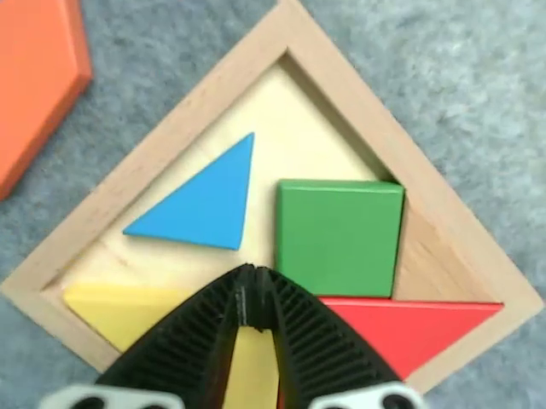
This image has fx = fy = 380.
Q: Can I get the width of the green square located at <338, 227> in mm? Return JSON.
A: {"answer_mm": 35}
Q: How far do you reckon the green square located at <338, 227> is from the red triangle located at <408, 332> in mm? Return JSON.
A: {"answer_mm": 42}
